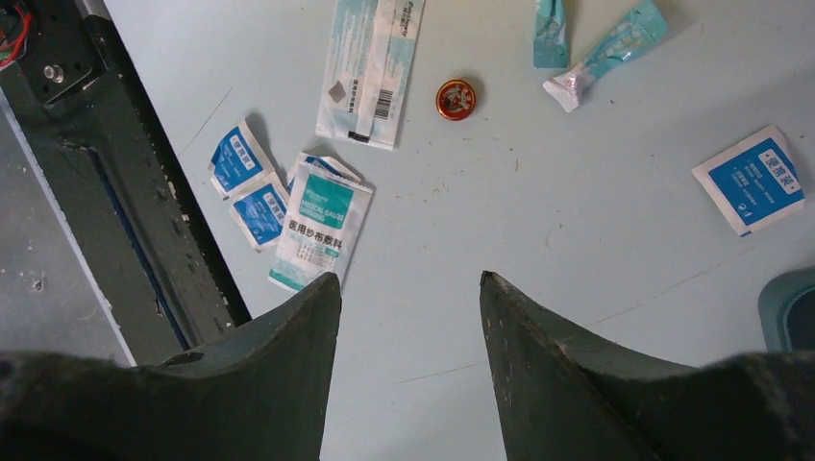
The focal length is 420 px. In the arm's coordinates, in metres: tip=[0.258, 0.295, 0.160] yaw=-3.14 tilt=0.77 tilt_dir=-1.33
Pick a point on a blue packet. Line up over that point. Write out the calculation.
Blue packet: at (640, 29)
Spot straight below the gripper: (458, 227)
Offset right in the image ≈ 0.104 m
Offset up in the image ≈ 0.120 m
Image right, in the arm's axes = (cos(yaw), sin(yaw)) = (cos(-3.14), sin(-3.14)) = (-1.000, -0.002)
Image up, in the arm's axes = (-sin(yaw), cos(yaw)) = (0.002, -1.000)
Move = offset right × image right + offset up × image up = 0.104 × (-1.000, -0.002) + 0.120 × (0.002, -1.000) = (-0.104, -0.120) m
Target = tip + move = (0.258, 0.295) + (-0.104, -0.120) = (0.154, 0.175) m
Length of the move = √((-0.104)² + (-0.120)²) = 0.159 m
Lined up before the move (within 0.02 m)? 0.159 ≥ 0.02, so no
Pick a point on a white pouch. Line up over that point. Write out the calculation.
White pouch: at (330, 201)
Spot straight below the gripper: (458, 227)
Offset right in the image ≈ -0.094 m
Offset up in the image ≈ 0.018 m
Image right, in the arm's axes = (cos(yaw), sin(yaw)) = (cos(-3.14), sin(-3.14)) = (-1.000, -0.002)
Image up, in the arm's axes = (-sin(yaw), cos(yaw)) = (0.002, -1.000)
Move = offset right × image right + offset up × image up = -0.094 × (-1.000, -0.002) + 0.018 × (0.002, -1.000) = (0.094, -0.018) m
Target = tip + move = (0.258, 0.295) + (0.094, -0.018) = (0.352, 0.277) m
Length of the move = √(0.094² + (-0.018)²) = 0.096 m
Lined up before the move (within 0.02 m)? 0.096 ≥ 0.02, so no
